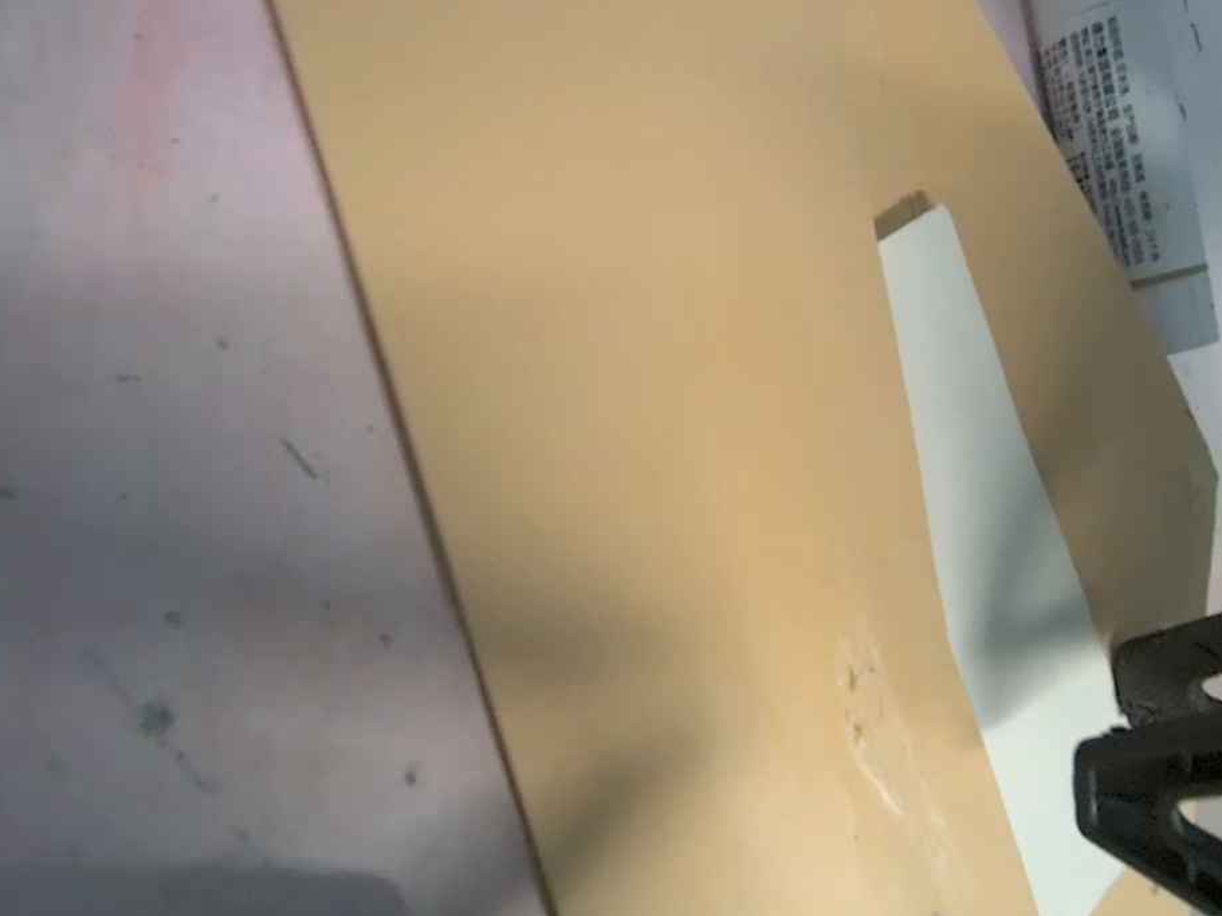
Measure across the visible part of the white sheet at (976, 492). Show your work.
Real span ~ 13.4 cm
Opposite edges: (892, 233), (1107, 891)
Apparent span = sqrt((1107 - 892)**2 + (891 - 233)**2) = 692 px
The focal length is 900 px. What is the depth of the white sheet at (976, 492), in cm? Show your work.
Depth = focal length * real span / apparent span = 900 * 13.4 / 692 = 17.4 cm
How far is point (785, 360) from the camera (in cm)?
14.4
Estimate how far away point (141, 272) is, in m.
0.089
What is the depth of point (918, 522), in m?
0.161
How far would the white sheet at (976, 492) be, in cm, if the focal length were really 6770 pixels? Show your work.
Depth = focal length * real span / apparent span = 6770 * 13.4 / 692 = 131.1 cm
